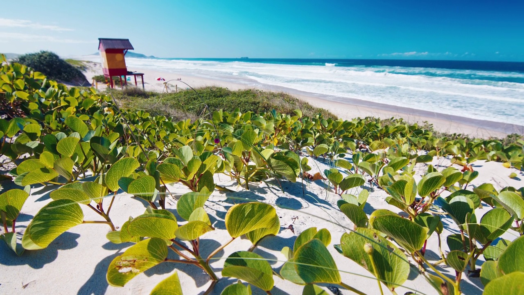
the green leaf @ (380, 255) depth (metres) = 0.359
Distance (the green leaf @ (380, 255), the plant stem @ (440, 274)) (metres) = 0.072
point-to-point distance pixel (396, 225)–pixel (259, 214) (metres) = 0.164
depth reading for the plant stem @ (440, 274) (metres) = 0.358
